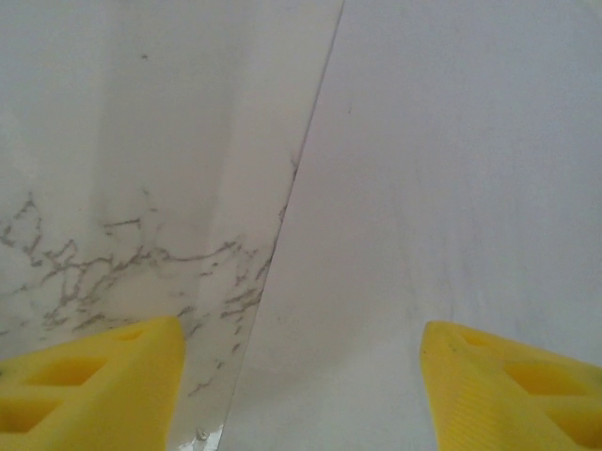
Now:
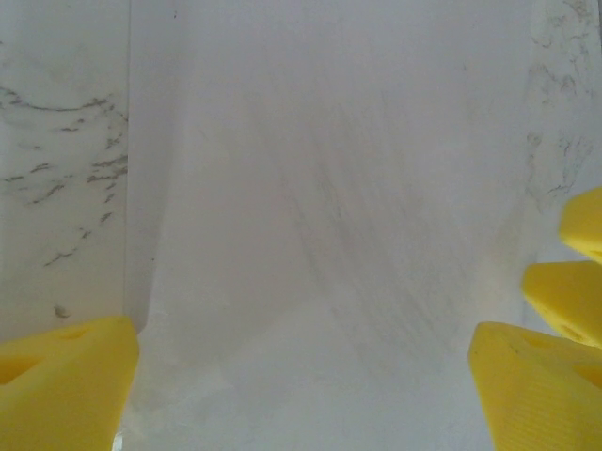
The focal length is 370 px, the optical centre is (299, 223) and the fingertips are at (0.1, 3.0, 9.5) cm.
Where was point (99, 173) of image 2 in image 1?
[229, 308]
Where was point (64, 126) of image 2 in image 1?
[202, 271]
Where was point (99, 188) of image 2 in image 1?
[230, 322]
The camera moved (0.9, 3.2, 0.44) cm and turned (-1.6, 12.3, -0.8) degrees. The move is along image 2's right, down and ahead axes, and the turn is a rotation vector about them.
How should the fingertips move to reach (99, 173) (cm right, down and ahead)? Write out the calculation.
Same point in image 1: (229, 308)
Lens distortion: small
Without the rotation = (229, 308) rotated by (1.6, -12.3, 0.8) degrees = (141, 301)
Parallax in y = 301 - 173 = 128 px
Pixels from centre = 301 - 223 = 78 px
Depth = (focal length * move down - pixels from centre * move ahead) / parallax = (370 * 3.2 - 78 * 0.44) / 128 = (1184 - 34.32) / 128 = 1149.68 / 128 = 9.0 cm
Right of the camera = (x - centre x) * depth / focal length = (99 - 299) * 9.0 / 370 = -4.9 cm
Down from the camera = (y - centre y) * depth / focal length = (173 - 223) * 9.0 / 370 = -1.2 cm
Offset = (right, down, depth) - fingertips = (-4.9, -1.2, 9.0) - (0.1, 3.0, 9.5) = (-5.0, -4.2, -0.5) cm
If I closed now, would that point be between the fingertips? no
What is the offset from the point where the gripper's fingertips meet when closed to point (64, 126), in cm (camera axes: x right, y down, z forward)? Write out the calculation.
Same point in image 1: (202, 271)
Lens distortion: small
Without the rotation = (202, 271) rotated by (1.6, -12.3, 0.8) degrees = (110, 262)
Parallax in y = 262 - 126 = 136 px
Pixels from centre = 262 - 223 = 39 px
Depth = (focal length * move down - pixels from centre * move ahead) / parallax = (370 * 3.2 - 39 * 0.44) / 136 = (1184 - 17.16) / 136 = 1166.84 / 136 = 8.6 cm
Right of the camera = (x - centre x) * depth / focal length = (64 - 299) * 8.6 / 370 = -5.5 cm
Down from the camera = (y - centre y) * depth / focal length = (126 - 223) * 8.6 / 370 = -2.3 cm
Offset = (right, down, depth) - fingertips = (-5.5, -2.3, 8.6) - (0.1, 3.0, 9.5) = (-5.6, -5.3, -0.9) cm
If I closed now, would that point be between the fingertips? no
